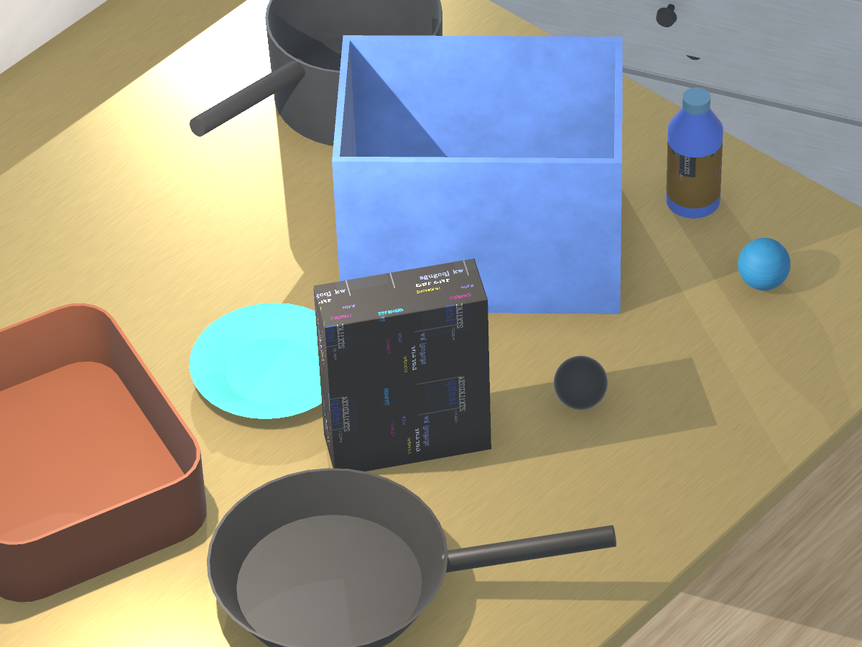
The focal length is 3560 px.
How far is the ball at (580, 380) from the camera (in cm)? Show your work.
Physical size ≈ 5.5 cm
Edge pixels: (580, 356), (580, 409)
Apparent size = 409 - 356 = 53 px
Depth = focal length * physical size / apparent size = 3560 * 5.5 / 53 = 369.4 cm
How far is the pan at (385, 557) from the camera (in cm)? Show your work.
Physical size ≈ 33.7 cm
Edge pixels: (207, 557), (545, 557)
Apparent size = 545 - 207 = 338 px
Depth = focal length * physical size / apparent size = 3560 * 33.7 / 338 = 354.9 cm
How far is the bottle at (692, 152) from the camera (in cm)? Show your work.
Physical size ≈ 5.9 cm
Edge pixels: (667, 152), (721, 154)
Apparent size = sqrt((721 - 667)^2 + (154 - 152)^2) = 54 px
Depth = focal length * physical size / apparent size = 3560 * 5.9 / 54 = 389.0 cm
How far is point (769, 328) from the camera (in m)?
3.809
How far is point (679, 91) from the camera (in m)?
4.968
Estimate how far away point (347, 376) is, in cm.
357.4
